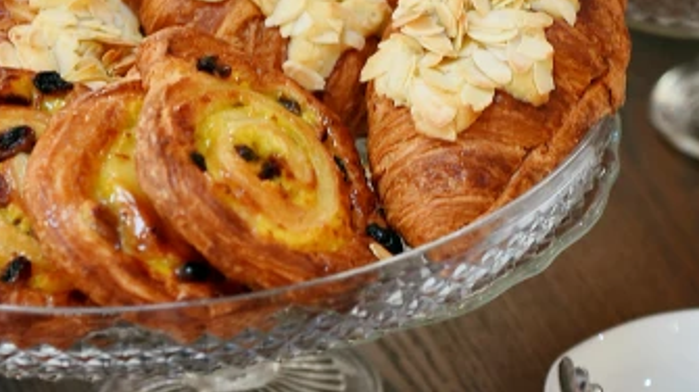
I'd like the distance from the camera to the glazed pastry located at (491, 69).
1.040 m

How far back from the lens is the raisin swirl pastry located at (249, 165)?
0.983 m

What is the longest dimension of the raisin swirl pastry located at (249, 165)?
0.105 m

